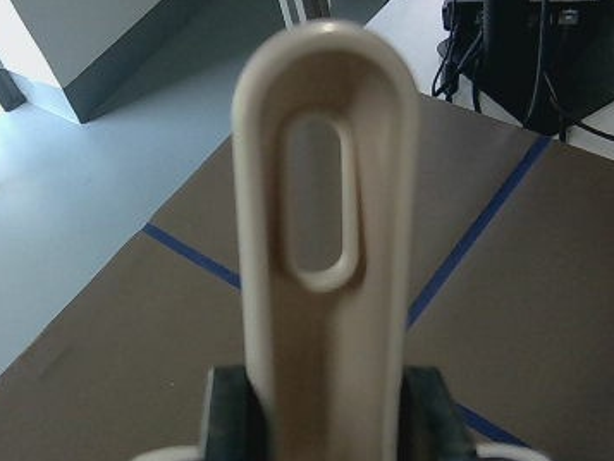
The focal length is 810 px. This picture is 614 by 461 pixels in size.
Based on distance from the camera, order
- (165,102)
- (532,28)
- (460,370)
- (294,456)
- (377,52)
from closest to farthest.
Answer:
(377,52)
(294,456)
(460,370)
(532,28)
(165,102)

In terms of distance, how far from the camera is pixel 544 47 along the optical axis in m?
0.736

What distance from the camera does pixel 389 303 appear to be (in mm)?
149

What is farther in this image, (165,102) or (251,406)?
(165,102)

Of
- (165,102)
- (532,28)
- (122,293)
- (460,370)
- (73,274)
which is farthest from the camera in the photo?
(165,102)

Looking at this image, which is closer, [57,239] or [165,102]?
[57,239]

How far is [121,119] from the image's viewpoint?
6.315 feet

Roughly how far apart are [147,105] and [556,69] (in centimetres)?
134.2

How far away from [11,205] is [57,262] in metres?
0.236

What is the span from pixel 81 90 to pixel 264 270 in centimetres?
187.3

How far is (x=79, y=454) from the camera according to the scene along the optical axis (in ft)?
1.829

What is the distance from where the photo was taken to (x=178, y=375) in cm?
57.9

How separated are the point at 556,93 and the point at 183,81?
1.349 metres

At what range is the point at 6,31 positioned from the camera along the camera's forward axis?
179.6 cm

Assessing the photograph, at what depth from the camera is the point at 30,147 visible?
1933mm

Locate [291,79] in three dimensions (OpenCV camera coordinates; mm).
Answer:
(-3, -25, 133)

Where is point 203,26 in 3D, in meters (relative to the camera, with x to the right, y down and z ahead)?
(-0.269, -0.531, 2.071)

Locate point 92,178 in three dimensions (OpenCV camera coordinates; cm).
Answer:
(-49.5, -12.1, 182.7)

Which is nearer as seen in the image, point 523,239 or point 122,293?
point 523,239

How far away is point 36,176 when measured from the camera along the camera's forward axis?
1.868 m

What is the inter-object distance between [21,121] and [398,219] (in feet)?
6.617

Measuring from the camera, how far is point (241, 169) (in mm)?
137

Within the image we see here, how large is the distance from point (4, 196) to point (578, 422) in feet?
5.304
